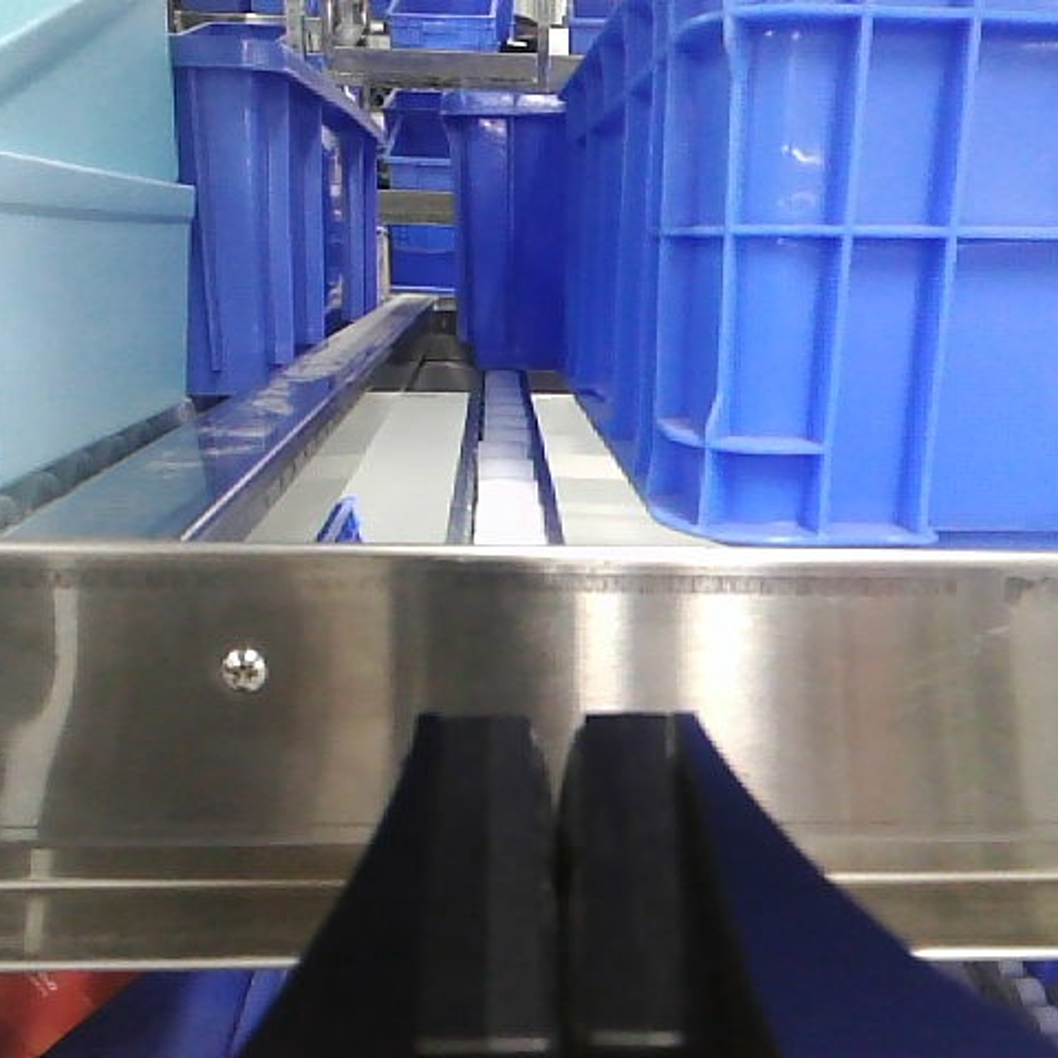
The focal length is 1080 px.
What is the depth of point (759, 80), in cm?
26.5
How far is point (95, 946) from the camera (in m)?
0.22
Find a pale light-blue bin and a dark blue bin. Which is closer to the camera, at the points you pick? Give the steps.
Pale light-blue bin: at (18, 285), depth ≈ 33.1 cm
Dark blue bin: at (503, 133), depth ≈ 67.5 cm
Comparison: 33.1 < 67.5
Closer to the camera: pale light-blue bin
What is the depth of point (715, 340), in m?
0.28
